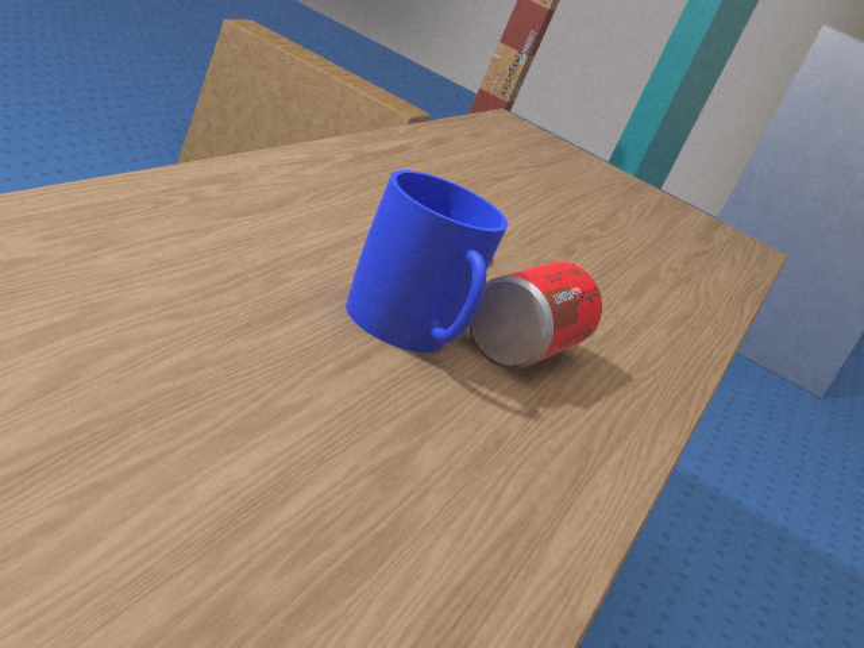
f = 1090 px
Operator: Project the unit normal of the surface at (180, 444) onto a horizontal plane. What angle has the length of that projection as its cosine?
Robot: Around 90 deg.
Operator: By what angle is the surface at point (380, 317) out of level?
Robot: Around 84 deg.
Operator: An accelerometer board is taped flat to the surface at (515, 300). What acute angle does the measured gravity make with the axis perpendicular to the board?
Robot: Around 90 deg.
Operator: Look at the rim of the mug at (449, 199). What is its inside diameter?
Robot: Around 3.4 inches.
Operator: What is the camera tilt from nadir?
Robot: Around 67 deg.
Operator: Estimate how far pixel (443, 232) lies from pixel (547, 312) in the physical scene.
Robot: Around 4.4 inches.
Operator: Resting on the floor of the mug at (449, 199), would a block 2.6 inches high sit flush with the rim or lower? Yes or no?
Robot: Yes.
